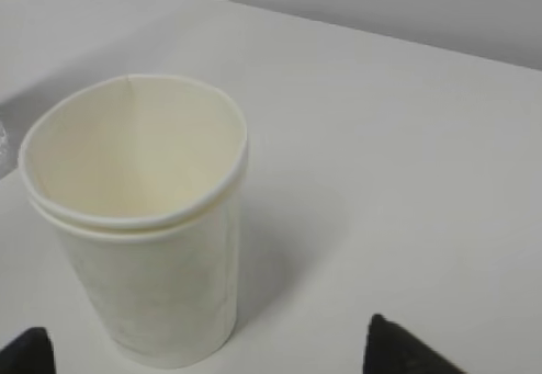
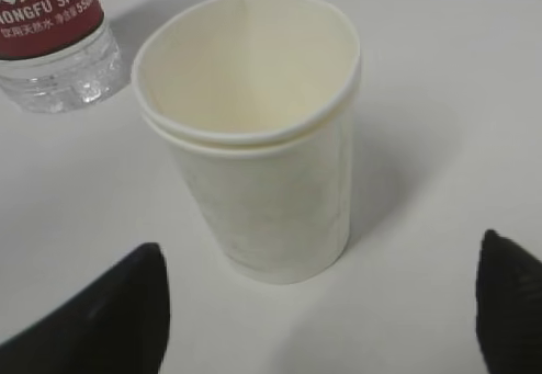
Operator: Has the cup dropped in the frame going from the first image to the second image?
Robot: No.
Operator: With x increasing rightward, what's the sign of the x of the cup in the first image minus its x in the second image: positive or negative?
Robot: Negative.
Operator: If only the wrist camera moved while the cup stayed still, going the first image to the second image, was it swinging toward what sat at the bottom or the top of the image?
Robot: The bottom.
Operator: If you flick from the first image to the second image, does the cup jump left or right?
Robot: Right.
